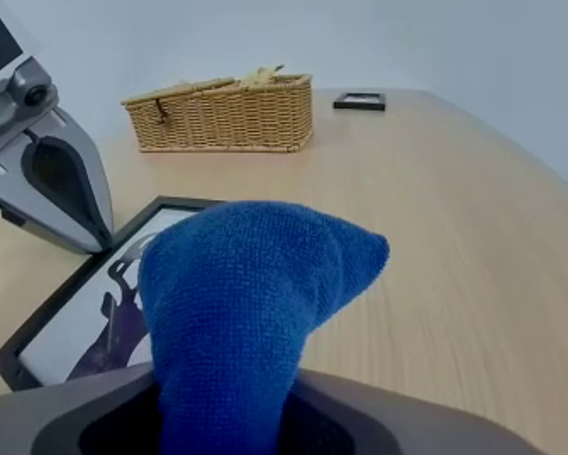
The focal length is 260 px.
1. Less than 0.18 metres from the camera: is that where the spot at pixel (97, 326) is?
yes
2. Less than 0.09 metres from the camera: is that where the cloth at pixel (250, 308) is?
yes
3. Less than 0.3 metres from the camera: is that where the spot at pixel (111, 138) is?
no
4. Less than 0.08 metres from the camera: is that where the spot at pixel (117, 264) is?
no
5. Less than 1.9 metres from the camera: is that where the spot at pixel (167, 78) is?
yes
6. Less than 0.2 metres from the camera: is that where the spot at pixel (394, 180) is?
no
